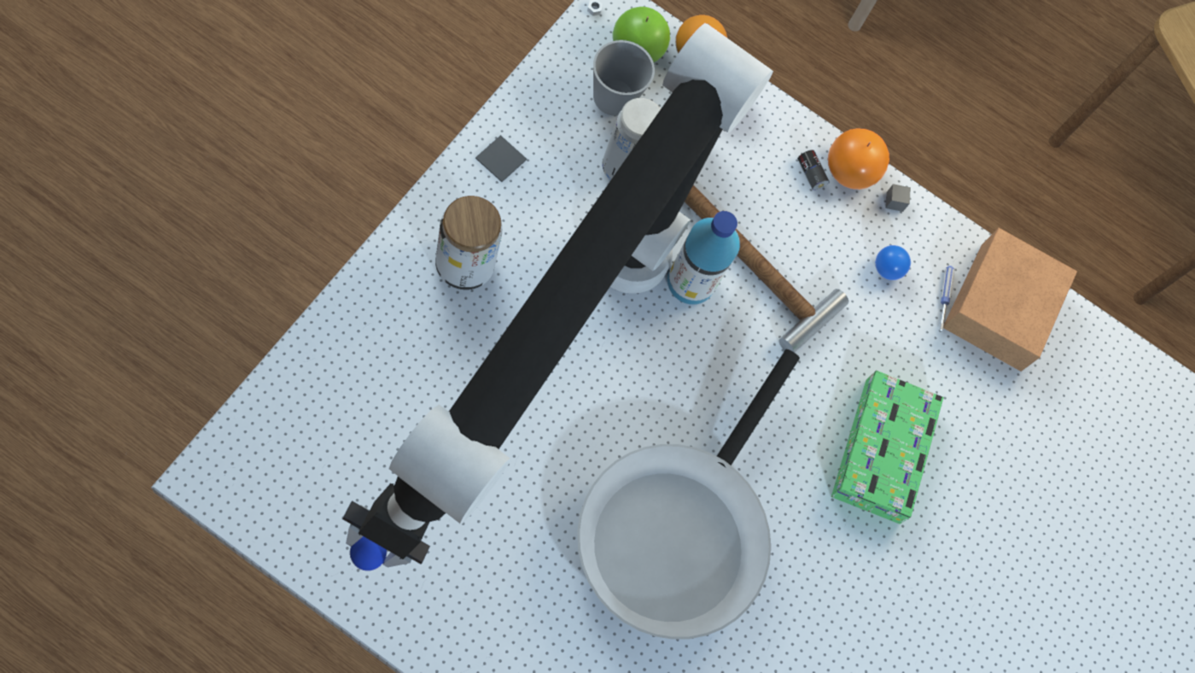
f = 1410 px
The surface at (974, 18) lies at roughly 3.1 meters from the camera.
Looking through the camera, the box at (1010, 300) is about 1.9 meters away.
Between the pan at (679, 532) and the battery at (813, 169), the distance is 0.5 meters.
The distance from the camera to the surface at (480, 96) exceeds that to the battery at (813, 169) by 0.9 meters.
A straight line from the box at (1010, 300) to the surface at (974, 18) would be 1.4 meters long.
